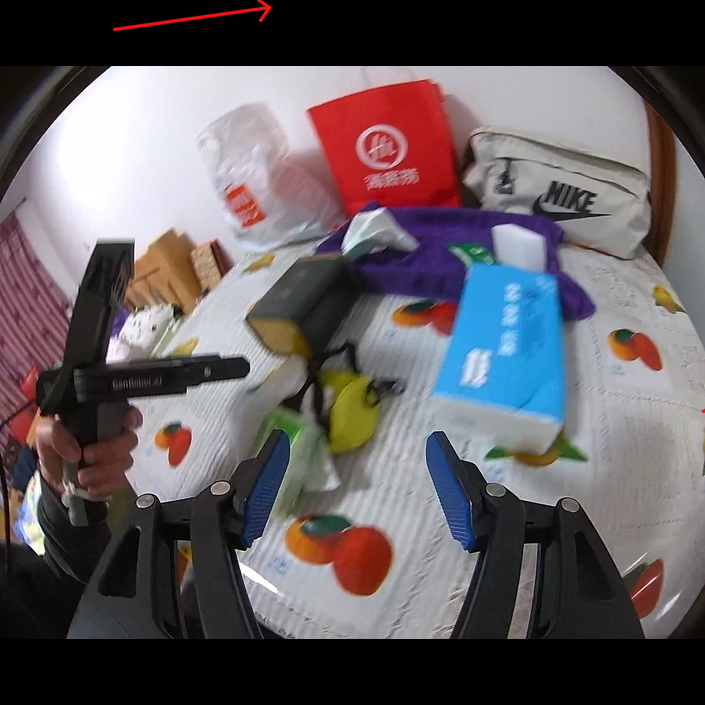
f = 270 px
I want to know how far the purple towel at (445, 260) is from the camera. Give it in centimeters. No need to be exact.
Approximately 33 centimetres.
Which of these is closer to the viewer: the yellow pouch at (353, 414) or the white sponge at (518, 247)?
I'd say the yellow pouch.
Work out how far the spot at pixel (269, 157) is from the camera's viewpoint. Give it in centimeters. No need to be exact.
Close to 36 centimetres.
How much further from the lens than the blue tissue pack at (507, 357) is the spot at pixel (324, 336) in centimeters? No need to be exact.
13 centimetres.
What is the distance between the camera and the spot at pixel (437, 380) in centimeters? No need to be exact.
Estimated at 17 centimetres.
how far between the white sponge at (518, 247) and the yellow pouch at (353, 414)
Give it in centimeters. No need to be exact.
Best guess: 25 centimetres.
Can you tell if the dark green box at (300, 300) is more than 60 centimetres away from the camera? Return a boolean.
False
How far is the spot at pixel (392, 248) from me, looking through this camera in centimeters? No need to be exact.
38 centimetres, roughly.
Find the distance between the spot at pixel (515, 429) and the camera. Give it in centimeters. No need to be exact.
About 15 centimetres.
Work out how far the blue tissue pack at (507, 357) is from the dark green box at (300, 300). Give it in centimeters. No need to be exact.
Around 19 centimetres.
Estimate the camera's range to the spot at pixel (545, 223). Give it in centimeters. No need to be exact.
29 centimetres.
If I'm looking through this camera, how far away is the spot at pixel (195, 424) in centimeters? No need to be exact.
I'd estimate 28 centimetres.
